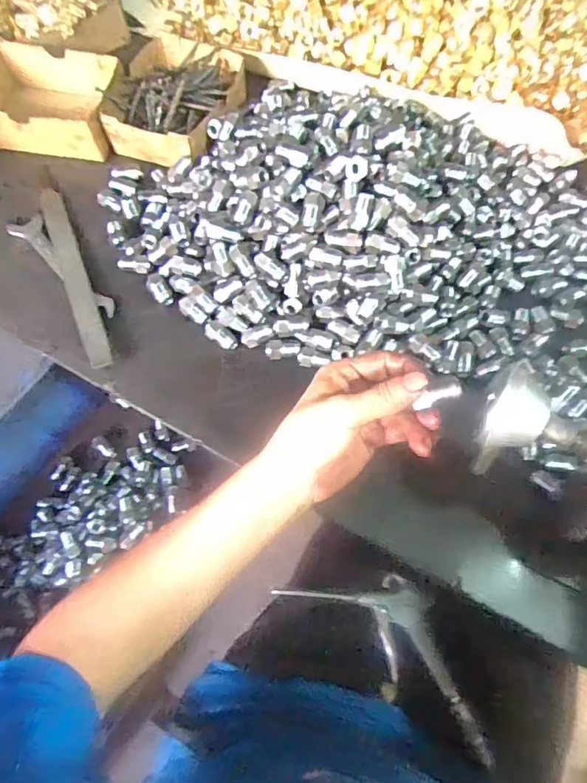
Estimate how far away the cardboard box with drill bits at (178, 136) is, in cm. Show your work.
Edge pixels: (104, 98), (246, 98)
True span ~ 17.9 cm
Span in pixels = 246 - 104 = 142 px
Focal length ~ 490 px
Distance = focal length * true span / span in pixels = 490 * 17.9 / 142 = 61.8 cm
